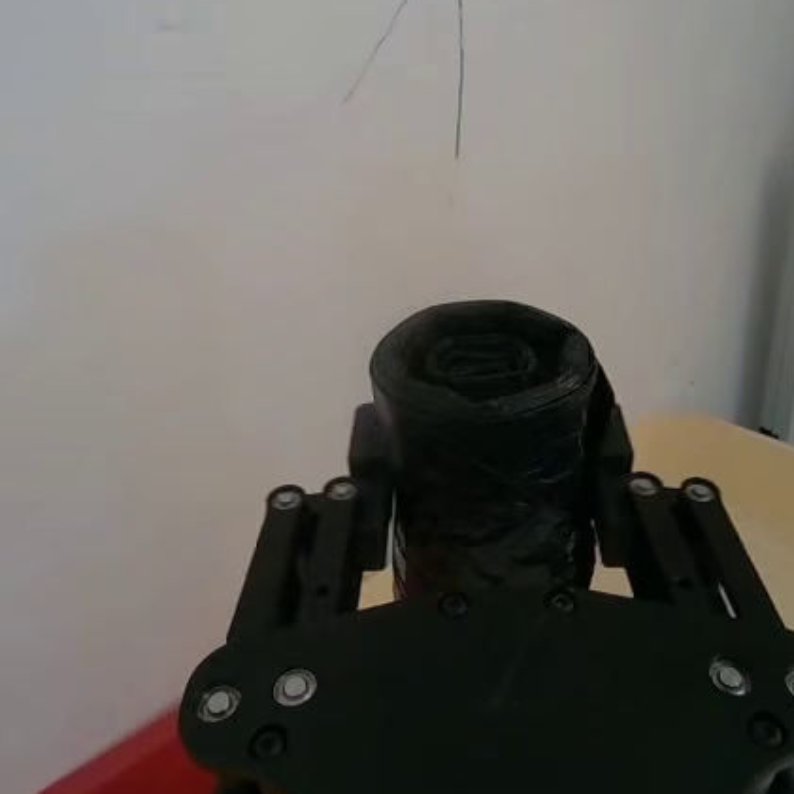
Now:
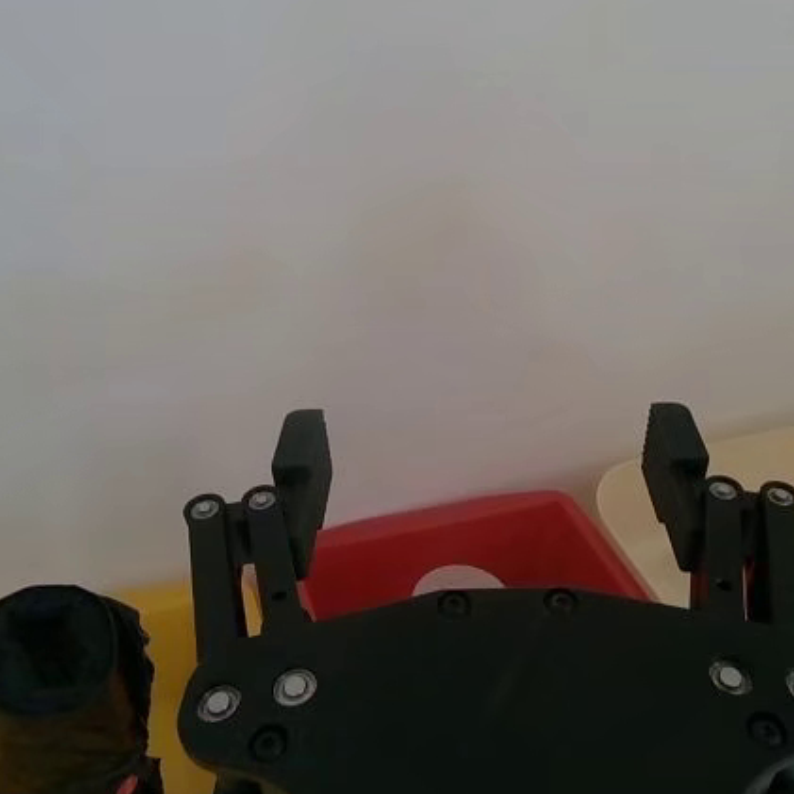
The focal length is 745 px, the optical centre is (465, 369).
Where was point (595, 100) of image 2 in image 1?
[106, 248]
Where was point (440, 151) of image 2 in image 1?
out of view
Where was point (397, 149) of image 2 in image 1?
out of view
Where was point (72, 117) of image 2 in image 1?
out of view
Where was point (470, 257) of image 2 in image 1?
[9, 468]
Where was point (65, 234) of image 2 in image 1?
out of view
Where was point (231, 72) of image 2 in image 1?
out of view
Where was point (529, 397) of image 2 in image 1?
[178, 573]
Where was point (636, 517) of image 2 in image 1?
hidden
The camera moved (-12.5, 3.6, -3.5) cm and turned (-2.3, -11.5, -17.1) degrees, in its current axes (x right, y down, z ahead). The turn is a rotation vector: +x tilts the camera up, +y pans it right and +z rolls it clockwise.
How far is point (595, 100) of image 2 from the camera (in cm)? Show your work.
Same point in image 1: (106, 248)
Lens distortion: small
Corrected for the turn = (106, 248) rotated by (2.3, 11.5, 17.1) degrees = (323, 153)
Disparity in x = 323 - 595 = -272 px
Pixels from centre = 323 - 465 = -142 px
Depth = (focal length * move right - pixels from centre * move ahead) / disparity = (745 * (-12.5) - (-142) * (-3.5)) / (-272) = (-9312.5 - 497) / (-272) = -9809.5 / (-272) = 36.1 cm
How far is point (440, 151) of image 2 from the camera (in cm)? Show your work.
Same point in image 1: out of view, so can't triangulate
Depth: about 32.7 cm
